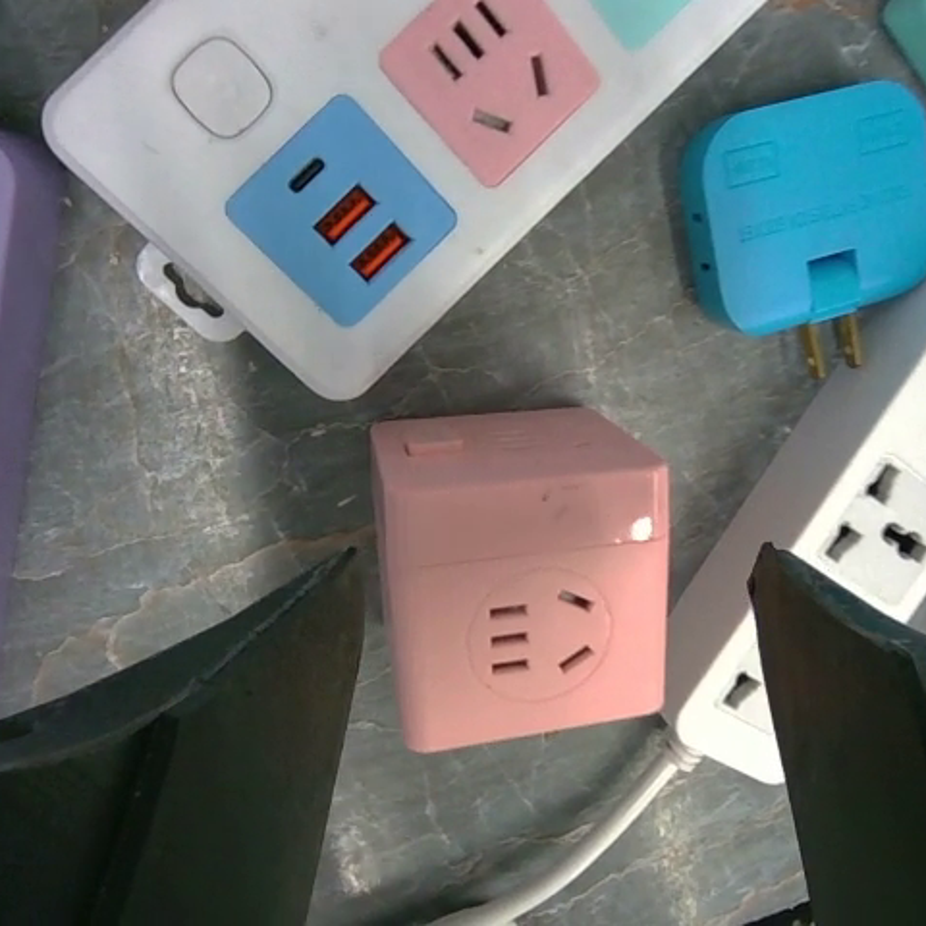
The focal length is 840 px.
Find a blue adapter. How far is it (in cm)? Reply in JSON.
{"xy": [811, 207], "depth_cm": 21.1}
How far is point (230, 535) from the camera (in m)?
0.209
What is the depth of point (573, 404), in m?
0.225
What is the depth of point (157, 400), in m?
0.196
